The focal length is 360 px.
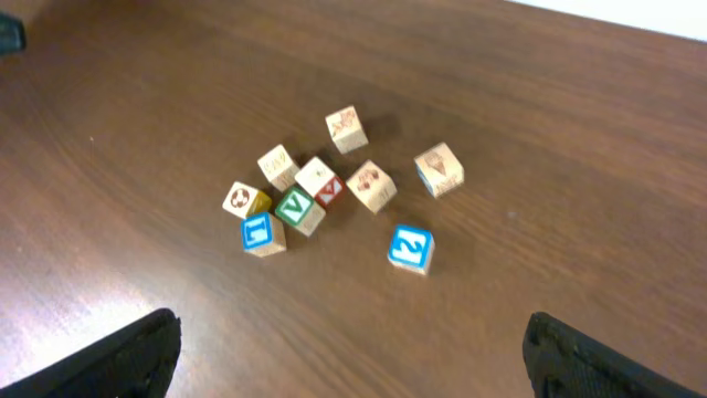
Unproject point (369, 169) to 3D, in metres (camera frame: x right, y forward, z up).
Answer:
(0.017, 0.323, 0.025)

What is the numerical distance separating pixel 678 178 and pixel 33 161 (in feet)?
2.506

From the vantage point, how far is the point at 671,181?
0.280m

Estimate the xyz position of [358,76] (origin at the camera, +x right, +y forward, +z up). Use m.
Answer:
(0.009, 0.406, 0.137)

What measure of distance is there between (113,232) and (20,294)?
14.0 centimetres

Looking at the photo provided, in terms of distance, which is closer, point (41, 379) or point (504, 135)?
point (41, 379)

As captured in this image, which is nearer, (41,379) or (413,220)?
(41,379)

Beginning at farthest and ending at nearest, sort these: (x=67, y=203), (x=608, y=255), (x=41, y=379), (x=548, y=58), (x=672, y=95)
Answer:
(x=67, y=203), (x=548, y=58), (x=672, y=95), (x=608, y=255), (x=41, y=379)

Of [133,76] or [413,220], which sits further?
[133,76]

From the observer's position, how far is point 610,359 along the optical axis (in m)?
0.067

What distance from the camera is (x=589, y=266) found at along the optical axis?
27.4cm

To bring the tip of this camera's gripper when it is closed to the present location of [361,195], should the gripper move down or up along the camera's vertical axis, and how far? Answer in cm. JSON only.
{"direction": "up", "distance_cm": 3.7}

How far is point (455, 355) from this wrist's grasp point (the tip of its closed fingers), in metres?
0.220

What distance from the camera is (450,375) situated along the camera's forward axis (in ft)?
0.901

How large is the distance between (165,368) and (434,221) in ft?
0.867

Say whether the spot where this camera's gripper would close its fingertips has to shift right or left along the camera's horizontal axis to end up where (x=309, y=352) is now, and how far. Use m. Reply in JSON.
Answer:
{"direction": "left", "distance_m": 0.035}

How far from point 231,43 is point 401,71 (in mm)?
252

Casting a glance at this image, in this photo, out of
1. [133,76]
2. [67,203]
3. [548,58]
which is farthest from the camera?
[133,76]

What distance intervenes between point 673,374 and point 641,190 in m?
0.133

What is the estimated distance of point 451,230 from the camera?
0.315 meters

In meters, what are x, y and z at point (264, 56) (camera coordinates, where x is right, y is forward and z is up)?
(-0.111, 0.463, 0.182)

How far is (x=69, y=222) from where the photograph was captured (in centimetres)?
45.4

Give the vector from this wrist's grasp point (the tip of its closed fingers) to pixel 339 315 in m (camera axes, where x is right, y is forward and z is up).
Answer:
(-0.009, 0.221, -0.069)

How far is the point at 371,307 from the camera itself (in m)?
0.310

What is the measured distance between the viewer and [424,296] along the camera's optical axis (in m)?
0.301

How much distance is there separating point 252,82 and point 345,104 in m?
0.137

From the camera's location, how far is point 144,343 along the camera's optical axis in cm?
7.9
